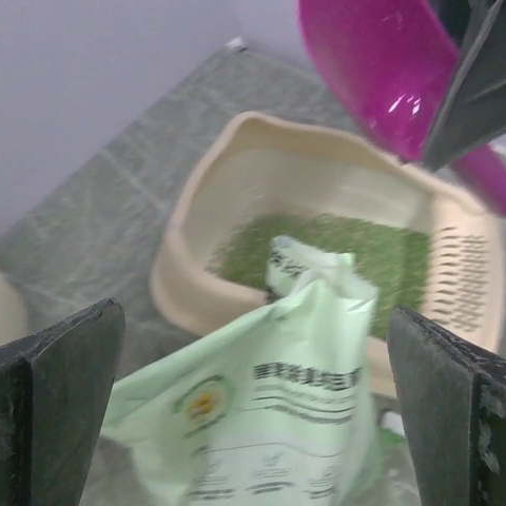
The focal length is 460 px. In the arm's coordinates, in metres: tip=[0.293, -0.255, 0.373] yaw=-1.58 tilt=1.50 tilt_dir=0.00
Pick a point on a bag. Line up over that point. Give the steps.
Bag: pixel (241, 416)
Going straight down, the gripper lands at: (265, 452)
Error right in the picture ≈ -0.017 m
Error up in the picture ≈ 0.020 m
Picture right, in the arm's axes = (cos(yaw), sin(yaw)) = (cos(-1.58), sin(-1.58)) = (-0.009, -1.000)
Picture up, in the arm's axes = (-sin(yaw), cos(yaw)) = (1.000, -0.009)
Move = error right * picture right + error up * picture up = -0.017 * (-0.009, -1.000) + 0.020 * (1.000, -0.009) = (0.020, 0.017) m
Target = tip + move = (0.293, -0.255) + (0.020, 0.017) = (0.313, -0.238) m
Length of the move = sqrt(0.020^2 + 0.017^2) = 0.026 m
Already lined up (within 0.02 m)? 0.026 >= 0.02, so no
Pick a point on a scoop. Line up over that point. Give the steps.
Scoop: pixel (381, 47)
Going straight down, the gripper lands at: (265, 452)
Error right in the picture ≈ 0.051 m
Error up in the picture ≈ 0.117 m
Picture right, in the arm's axes = (cos(yaw), sin(yaw)) = (cos(-1.58), sin(-1.58)) = (-0.009, -1.000)
Picture up, in the arm's axes = (-sin(yaw), cos(yaw)) = (1.000, -0.009)
Move = error right * picture right + error up * picture up = 0.051 * (-0.009, -1.000) + 0.117 * (1.000, -0.009) = (0.117, -0.052) m
Target = tip + move = (0.293, -0.255) + (0.117, -0.052) = (0.410, -0.307) m
Length of the move = sqrt(0.117^2 + (-0.052)^2) = 0.128 m
Already lined up (within 0.02 m)? 0.128 >= 0.02, so no
